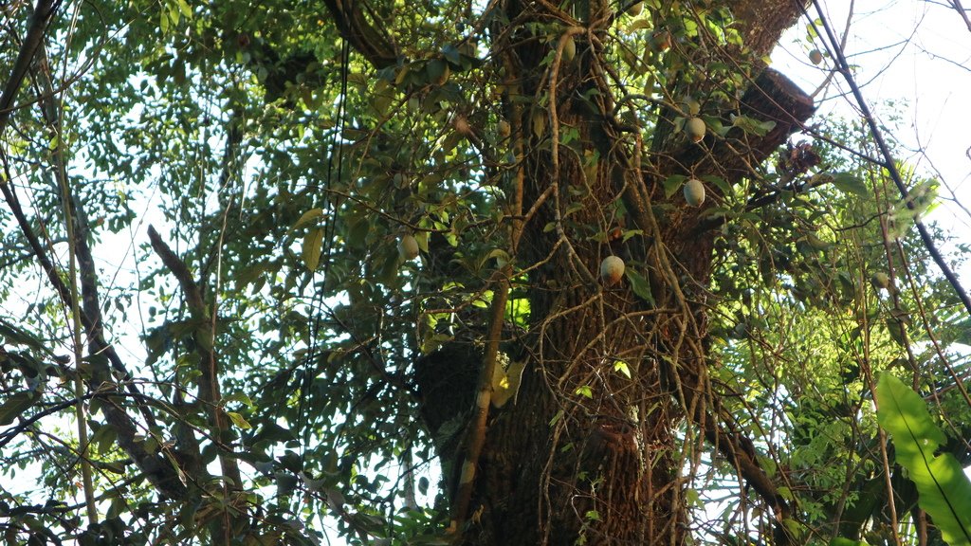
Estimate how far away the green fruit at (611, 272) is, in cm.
823.8
